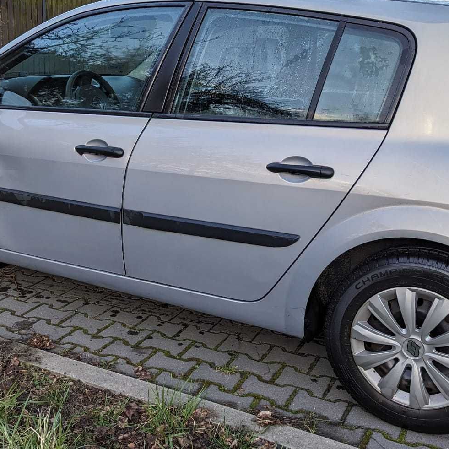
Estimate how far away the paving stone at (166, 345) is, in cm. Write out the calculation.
Opposite edges: (138, 343), (190, 344)
Physical span ≈ 27.2 cm
Span in pixels = √((190 − 138)² + (344 − 343)²) = 52 px
Focal length ≈ 670 px
Distance = focal length × physical span / span in pixels = 670 × 27.2 / 52 = 350.5 cm
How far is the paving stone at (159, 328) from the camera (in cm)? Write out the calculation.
Opposite edges: (138, 324), (184, 329)
Physical span ≈ 25.7 cm
Span in pixels = √((184 − 138)² + (329 − 324)²) = 46 px
Distance = focal length × physical span / span in pixels = 670 × 25.7 / 46 = 374.3 cm
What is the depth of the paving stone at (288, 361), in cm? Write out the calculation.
Opposite edges: (265, 359), (317, 359)
Physical span ≈ 26.8 cm
Span in pixels = 317 − 265 = 52 px
Distance = focal length × physical span / span in pixels = 670 × 26.8 / 52 = 345.3 cm
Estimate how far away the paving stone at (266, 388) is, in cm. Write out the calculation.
Opposite edges: (241, 384), (289, 397)
Physical span ≈ 23.4 cm
Span in pixels = √((289 − 241)² + (397 − 384)²) = 50 px
Distance = focal length × physical span / span in pixels = 670 × 23.4 / 50 = 313.6 cm
